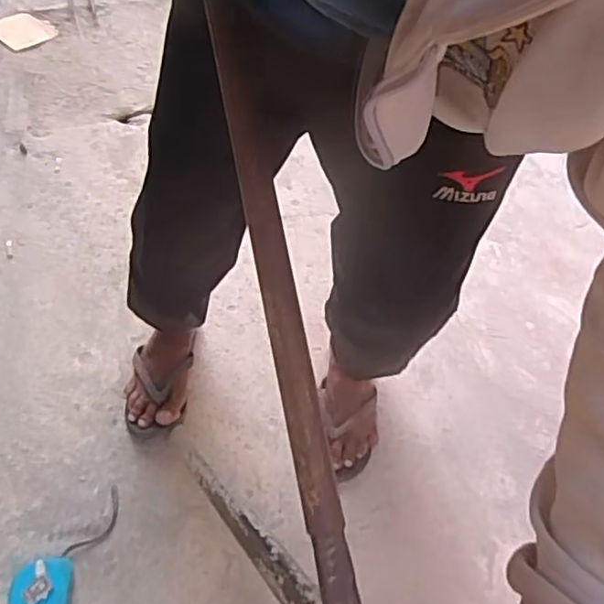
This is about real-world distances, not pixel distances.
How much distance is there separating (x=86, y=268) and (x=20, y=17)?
0.924 meters

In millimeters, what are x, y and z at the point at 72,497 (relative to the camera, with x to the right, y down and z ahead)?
(-339, 272, 951)

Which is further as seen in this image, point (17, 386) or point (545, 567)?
point (17, 386)

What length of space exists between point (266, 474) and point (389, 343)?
39.3 cm

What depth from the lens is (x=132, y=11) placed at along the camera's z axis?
169.0 cm

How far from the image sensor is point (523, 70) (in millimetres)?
222

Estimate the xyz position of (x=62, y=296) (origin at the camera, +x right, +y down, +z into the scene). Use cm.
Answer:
(-44.7, -1.5, 113.5)

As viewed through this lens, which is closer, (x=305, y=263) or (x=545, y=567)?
(x=545, y=567)

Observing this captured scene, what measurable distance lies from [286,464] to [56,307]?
486 mm

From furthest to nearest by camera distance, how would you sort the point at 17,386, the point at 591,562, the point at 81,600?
the point at 17,386 → the point at 81,600 → the point at 591,562

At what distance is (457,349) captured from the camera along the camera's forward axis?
1207mm

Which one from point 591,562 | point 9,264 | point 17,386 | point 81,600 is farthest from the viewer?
point 9,264

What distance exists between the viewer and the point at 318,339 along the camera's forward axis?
3.825 ft

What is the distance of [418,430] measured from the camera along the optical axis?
3.678 ft

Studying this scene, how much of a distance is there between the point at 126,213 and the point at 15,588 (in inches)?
26.58

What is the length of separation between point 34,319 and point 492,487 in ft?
2.642

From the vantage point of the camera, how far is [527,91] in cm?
22.5

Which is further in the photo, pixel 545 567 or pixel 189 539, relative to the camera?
pixel 189 539

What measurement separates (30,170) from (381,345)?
0.925 metres

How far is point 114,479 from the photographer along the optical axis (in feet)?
3.227

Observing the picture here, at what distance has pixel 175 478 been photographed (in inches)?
39.91

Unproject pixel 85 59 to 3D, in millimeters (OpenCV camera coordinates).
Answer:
(-588, -657, 1539)

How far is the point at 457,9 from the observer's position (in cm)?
15.8
